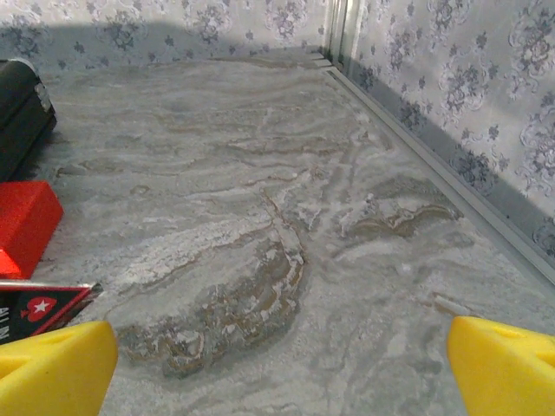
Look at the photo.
The gripper must shift which way to line up with the bright red block, left or right?
Answer: left
to reach the black case near (28, 114) do the jaws go right? True or false?
Answer: False
Estimate how much forward motion is left before the fingertips draw level with the bright red block. I need it in m. Number only.
Answer: 0.118
how far in front of the tool tip is the black case near (28, 114), along the approach
I need it in m. Number only.
Answer: 0.206
Do the fingers need to come up or go down in the wrist cam's view to aim at the black case near (28, 114)?
Answer: up
